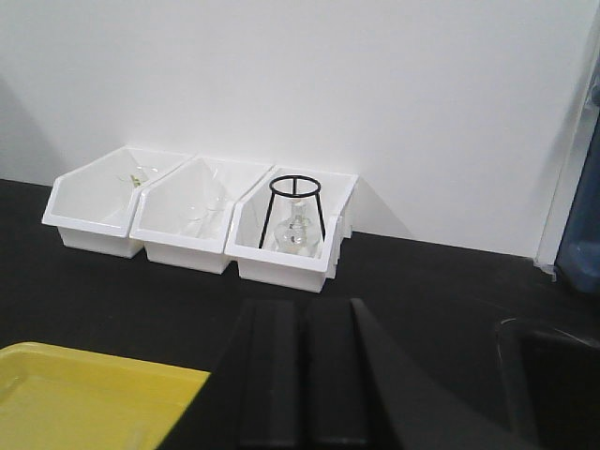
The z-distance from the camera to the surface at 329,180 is 820 millimeters.
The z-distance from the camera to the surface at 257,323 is 100 millimeters.
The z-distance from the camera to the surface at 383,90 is 745 millimeters.
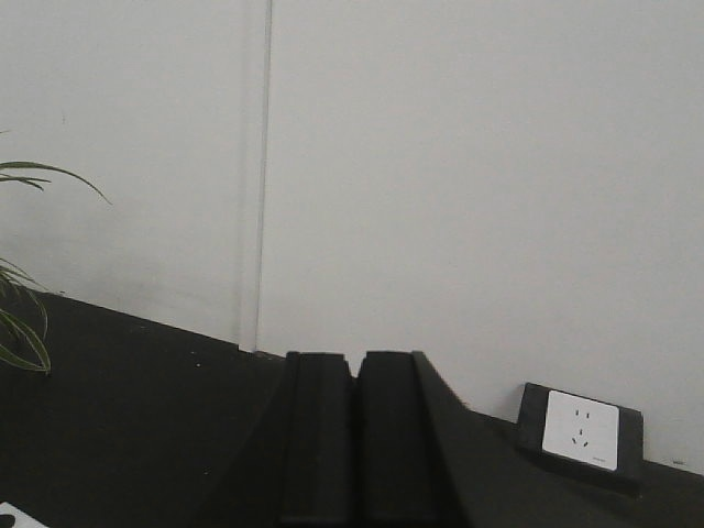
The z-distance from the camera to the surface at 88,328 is 929 millimeters.
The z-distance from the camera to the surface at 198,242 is 899 millimeters.
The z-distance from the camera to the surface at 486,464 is 77 millimeters.
